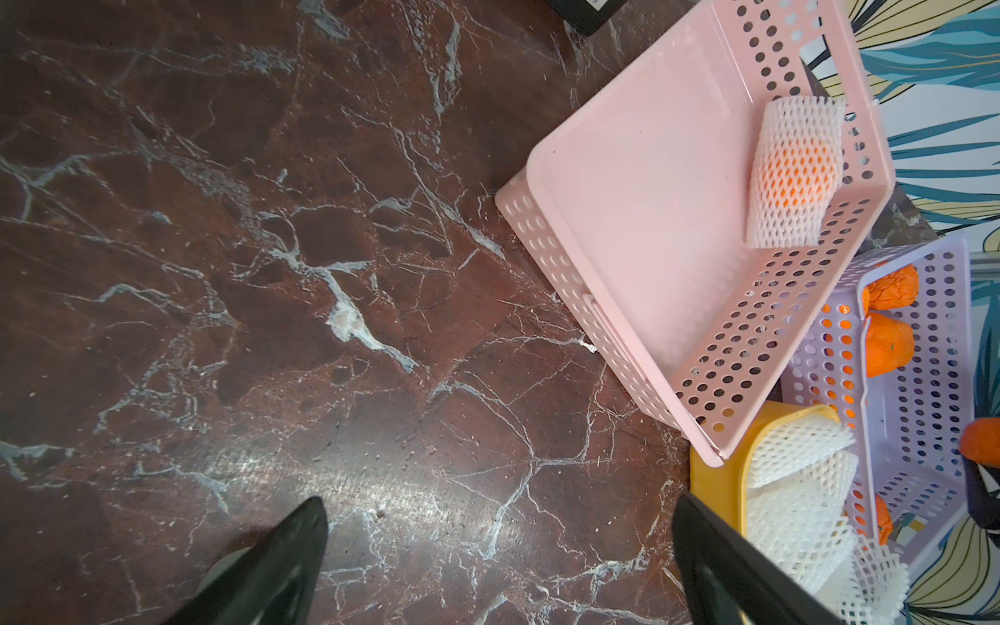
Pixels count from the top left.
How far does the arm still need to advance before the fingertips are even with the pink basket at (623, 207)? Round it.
Measured along the approach axis, the fingertips are short of the pink basket at (623, 207) by 26cm.
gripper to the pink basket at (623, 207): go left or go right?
The pink basket at (623, 207) lies to the gripper's right.
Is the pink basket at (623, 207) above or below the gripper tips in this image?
The pink basket at (623, 207) appears above the gripper tips in the image.
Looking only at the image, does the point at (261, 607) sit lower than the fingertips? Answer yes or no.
Yes.
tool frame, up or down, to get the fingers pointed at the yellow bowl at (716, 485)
In gripper coordinates, the vertical direction toward the yellow bowl at (716, 485) is down.
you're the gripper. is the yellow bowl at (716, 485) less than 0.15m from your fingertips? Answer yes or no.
No.
